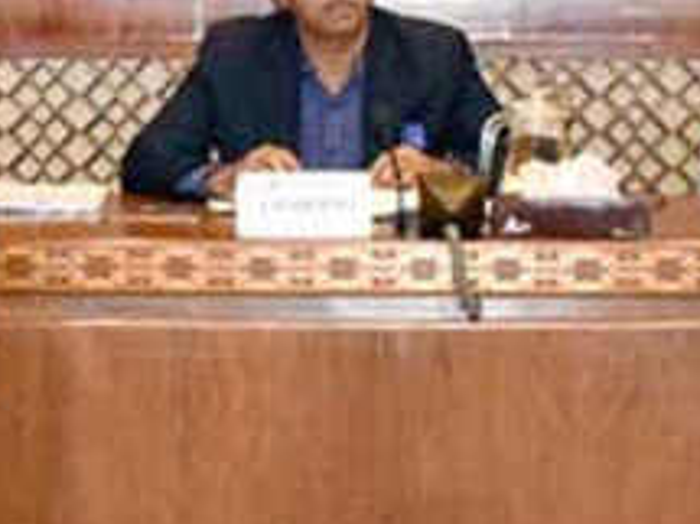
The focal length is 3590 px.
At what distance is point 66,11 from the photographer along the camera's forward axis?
7.66 metres

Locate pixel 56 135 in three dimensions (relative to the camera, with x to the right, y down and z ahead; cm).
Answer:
(-62, -27, 766)

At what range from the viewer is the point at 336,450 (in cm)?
509

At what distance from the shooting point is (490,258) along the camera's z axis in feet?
16.6

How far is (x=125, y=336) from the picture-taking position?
5.06 m

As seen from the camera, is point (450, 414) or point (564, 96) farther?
point (564, 96)

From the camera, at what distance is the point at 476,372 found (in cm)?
507

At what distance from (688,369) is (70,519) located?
897 millimetres

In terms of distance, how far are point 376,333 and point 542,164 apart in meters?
0.43

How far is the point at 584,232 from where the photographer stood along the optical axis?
16.9ft

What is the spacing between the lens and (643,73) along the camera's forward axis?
7.63 metres

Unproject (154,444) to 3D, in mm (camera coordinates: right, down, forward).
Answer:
(-277, 258, 5078)

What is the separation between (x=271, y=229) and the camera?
5.15 metres

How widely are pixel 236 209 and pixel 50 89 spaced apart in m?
2.48

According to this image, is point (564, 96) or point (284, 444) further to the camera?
point (564, 96)

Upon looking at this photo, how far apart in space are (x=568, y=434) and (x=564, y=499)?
0.09 m

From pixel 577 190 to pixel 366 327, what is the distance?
375 mm

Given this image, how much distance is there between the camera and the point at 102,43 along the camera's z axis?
765 centimetres

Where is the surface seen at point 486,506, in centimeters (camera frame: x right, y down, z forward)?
(19, 35, 508)

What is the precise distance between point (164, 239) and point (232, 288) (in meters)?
0.13
